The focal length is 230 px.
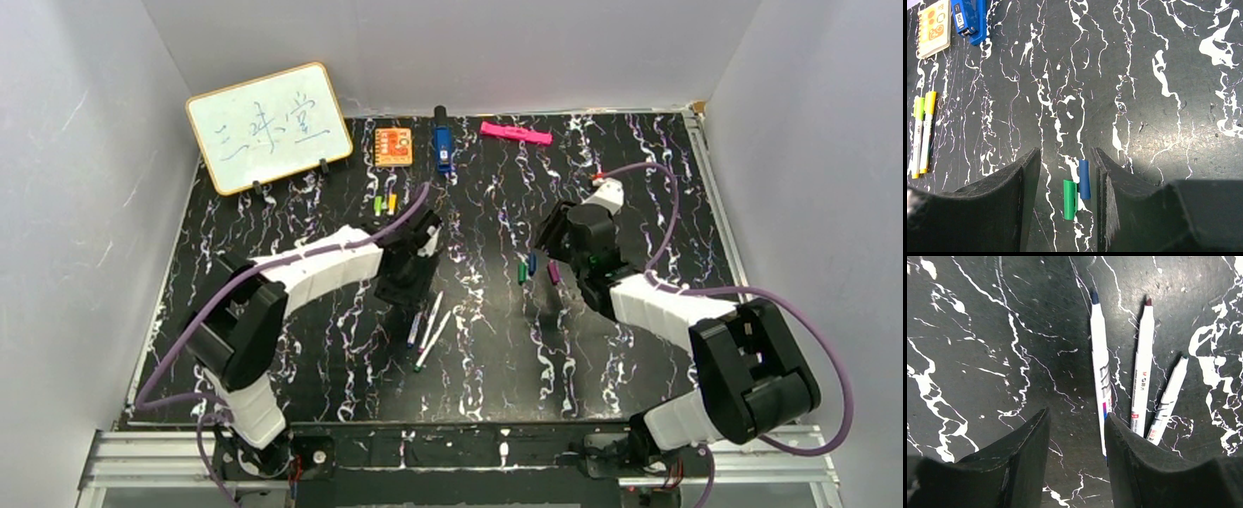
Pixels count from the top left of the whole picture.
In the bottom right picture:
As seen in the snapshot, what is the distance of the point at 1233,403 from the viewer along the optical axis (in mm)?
177

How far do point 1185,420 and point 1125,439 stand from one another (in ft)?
0.38

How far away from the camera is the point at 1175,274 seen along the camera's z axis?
0.13m

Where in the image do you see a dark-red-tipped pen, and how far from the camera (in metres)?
(1143, 367), 0.147 metres

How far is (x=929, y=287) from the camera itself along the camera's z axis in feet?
0.42

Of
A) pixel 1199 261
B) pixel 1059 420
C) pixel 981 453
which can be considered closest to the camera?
pixel 981 453

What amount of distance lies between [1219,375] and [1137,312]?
0.257ft

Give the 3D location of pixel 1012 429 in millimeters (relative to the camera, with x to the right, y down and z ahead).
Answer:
(-49, 37, 184)

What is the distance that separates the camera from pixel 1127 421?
0.18 m

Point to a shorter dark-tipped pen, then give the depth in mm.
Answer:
[1168,397], 162 mm

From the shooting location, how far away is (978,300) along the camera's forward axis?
131mm

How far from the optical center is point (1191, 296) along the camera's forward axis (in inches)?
5.21

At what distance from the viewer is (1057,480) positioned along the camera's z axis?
222mm

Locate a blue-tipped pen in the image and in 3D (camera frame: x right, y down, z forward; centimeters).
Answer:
(1099,367), at (1.5, -0.9, 14.6)

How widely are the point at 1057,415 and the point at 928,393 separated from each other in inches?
3.62

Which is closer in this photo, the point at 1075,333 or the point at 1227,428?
the point at 1075,333

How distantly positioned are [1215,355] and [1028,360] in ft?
0.41

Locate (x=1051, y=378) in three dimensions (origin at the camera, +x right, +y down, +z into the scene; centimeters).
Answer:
(-1.6, -0.2, 16.0)

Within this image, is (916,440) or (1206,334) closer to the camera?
(1206,334)

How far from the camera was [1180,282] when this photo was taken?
0.421ft
